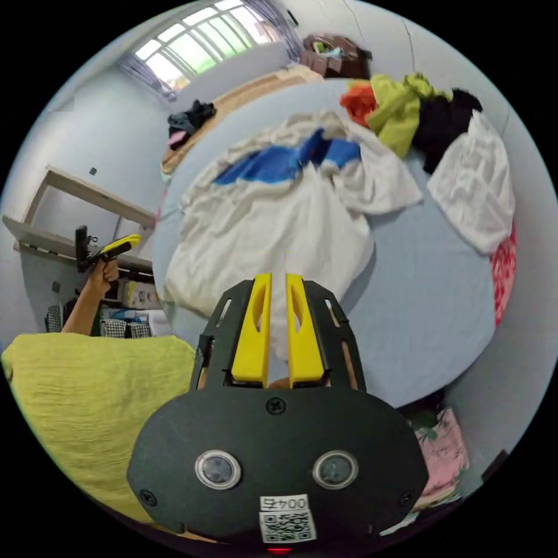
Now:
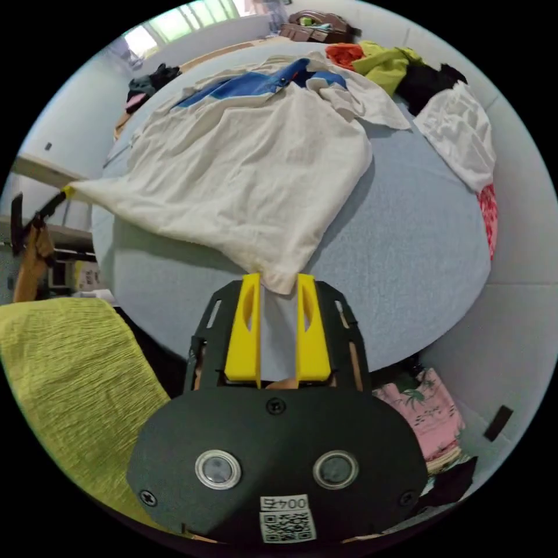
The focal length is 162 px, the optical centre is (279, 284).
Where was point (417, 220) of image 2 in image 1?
[411, 306]
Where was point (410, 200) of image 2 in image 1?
[407, 288]
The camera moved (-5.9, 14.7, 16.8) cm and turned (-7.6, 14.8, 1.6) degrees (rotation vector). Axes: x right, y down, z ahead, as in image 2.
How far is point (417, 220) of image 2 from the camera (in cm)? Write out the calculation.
Same point in image 1: (411, 306)
Lens distortion: too large to triangulate
Depth ≈ 27.7 cm
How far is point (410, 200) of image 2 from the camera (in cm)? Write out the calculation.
Same point in image 1: (407, 288)
Lens distortion: too large to triangulate
Depth ≈ 27.8 cm
